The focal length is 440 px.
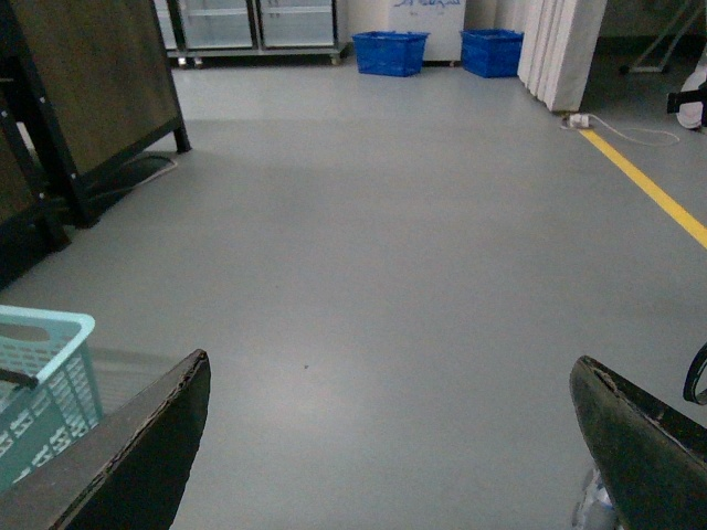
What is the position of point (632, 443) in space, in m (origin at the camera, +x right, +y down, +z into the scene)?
(0.051, 0.032, 0.080)

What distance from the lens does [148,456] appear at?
2.91 inches

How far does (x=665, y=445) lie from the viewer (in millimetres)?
73

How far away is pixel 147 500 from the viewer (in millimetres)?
75

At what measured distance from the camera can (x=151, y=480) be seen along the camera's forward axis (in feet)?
0.248

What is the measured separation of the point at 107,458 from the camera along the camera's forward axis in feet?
0.217

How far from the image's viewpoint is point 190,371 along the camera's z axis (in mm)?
88

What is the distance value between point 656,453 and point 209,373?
8.9 centimetres

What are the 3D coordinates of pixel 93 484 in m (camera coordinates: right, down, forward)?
(-0.037, 0.031, 0.062)

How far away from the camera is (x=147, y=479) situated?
74 millimetres

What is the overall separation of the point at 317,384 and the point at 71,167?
102.2 cm

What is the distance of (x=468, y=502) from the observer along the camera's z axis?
0.605 metres

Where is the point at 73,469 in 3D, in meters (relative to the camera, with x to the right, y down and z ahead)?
(-0.041, 0.029, 0.064)

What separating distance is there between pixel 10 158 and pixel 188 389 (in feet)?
4.321

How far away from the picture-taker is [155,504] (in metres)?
0.077
